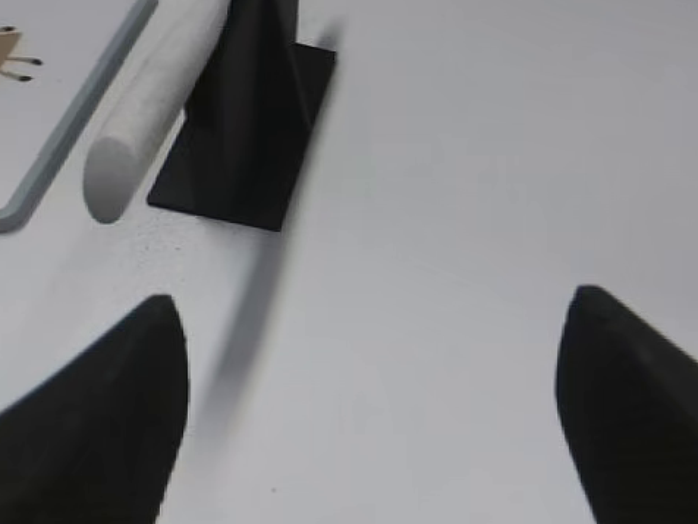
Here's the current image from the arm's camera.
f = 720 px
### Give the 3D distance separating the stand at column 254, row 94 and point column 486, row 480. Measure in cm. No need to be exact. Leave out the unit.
23

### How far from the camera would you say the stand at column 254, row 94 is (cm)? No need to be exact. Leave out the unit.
39

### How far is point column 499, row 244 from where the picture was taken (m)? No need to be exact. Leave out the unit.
0.42

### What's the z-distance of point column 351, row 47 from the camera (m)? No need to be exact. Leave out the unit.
0.50

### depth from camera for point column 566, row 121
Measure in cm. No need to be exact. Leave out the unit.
48

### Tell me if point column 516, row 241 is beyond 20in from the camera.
Nope.

